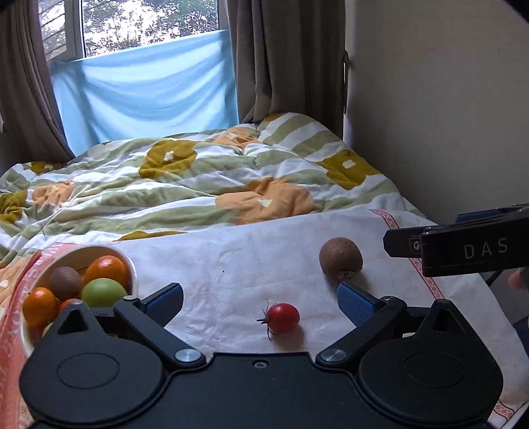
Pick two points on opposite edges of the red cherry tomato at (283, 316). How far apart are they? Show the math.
Real size ≈ 4.0 cm
Opposite edges: (261, 324), (299, 312)
Size in pixels = √((299 - 261)² + (324 - 312)²) = 40 px
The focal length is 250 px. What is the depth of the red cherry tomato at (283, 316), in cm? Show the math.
Depth = focal length · real size / size in pixels = 250 · 4.0 / 40 = 25.0 cm
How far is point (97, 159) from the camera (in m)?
1.026
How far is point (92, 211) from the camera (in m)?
0.711
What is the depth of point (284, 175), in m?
0.800
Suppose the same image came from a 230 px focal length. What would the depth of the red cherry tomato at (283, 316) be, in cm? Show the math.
Depth = focal length · real size / size in pixels = 230 · 4.0 / 40 = 23.0 cm
